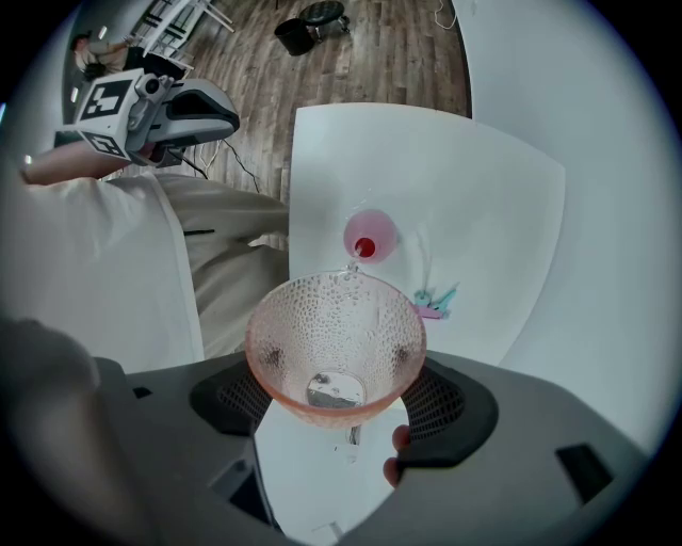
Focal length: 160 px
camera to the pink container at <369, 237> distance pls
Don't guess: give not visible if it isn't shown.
15.8 cm.
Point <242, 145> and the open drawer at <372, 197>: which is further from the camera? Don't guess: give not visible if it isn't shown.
not visible
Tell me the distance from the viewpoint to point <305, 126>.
25.0 cm.
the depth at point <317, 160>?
27.0 cm.
